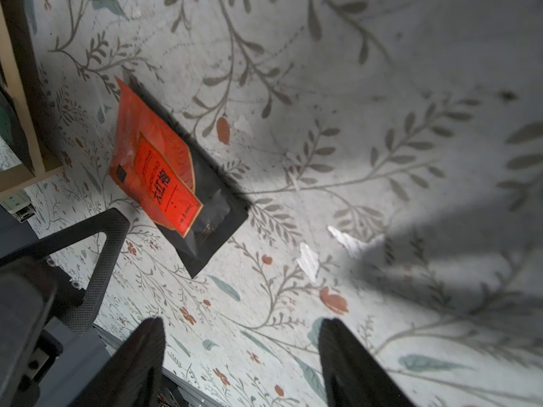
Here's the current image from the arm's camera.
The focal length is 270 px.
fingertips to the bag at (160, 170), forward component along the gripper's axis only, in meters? Still 0.069 m.
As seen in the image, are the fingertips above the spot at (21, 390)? Yes.
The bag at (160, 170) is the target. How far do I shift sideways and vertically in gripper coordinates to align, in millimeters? Move 46 mm to the left and 26 mm up.
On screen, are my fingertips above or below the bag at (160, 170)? In the image, the fingertips are below the bag at (160, 170).
